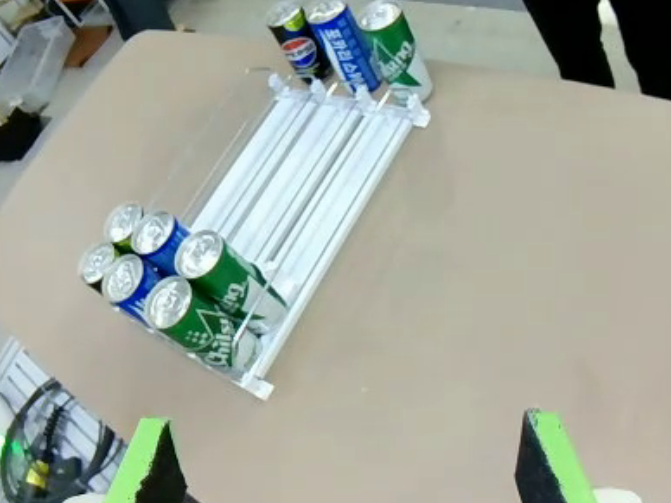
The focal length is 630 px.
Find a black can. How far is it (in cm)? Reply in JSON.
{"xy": [286, 19], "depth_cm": 76.4}
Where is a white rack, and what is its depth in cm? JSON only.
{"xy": [286, 201], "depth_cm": 74.9}
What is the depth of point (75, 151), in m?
1.016
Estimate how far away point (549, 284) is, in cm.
57.8
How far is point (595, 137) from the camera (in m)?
0.641
